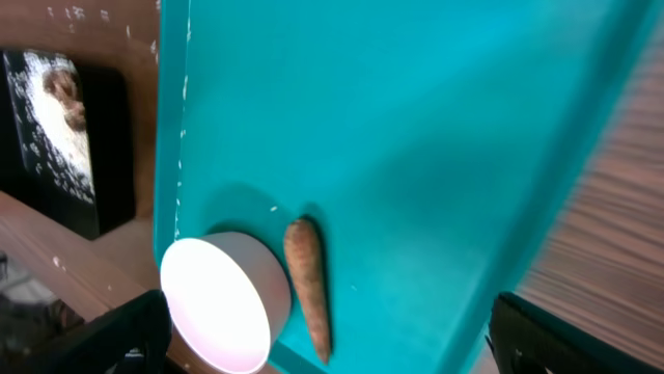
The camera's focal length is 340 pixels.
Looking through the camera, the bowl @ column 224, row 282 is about 304 millimeters away.
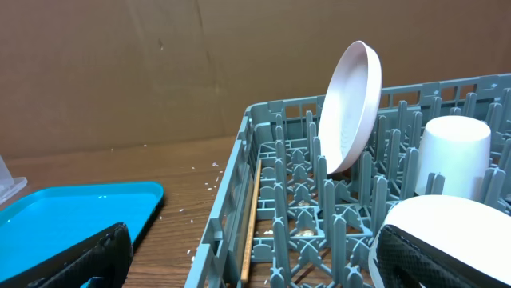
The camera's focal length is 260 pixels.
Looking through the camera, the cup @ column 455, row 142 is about 263 millimeters away.
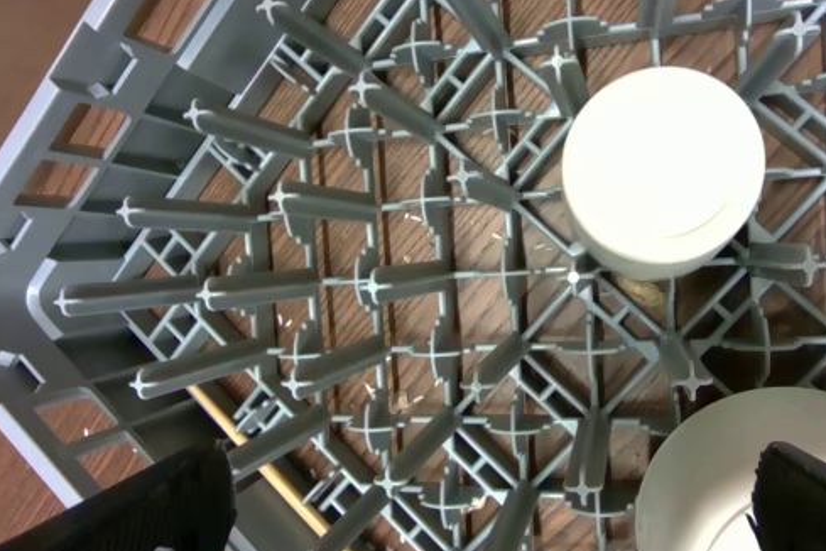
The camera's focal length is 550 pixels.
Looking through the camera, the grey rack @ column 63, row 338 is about 293 millimeters away.
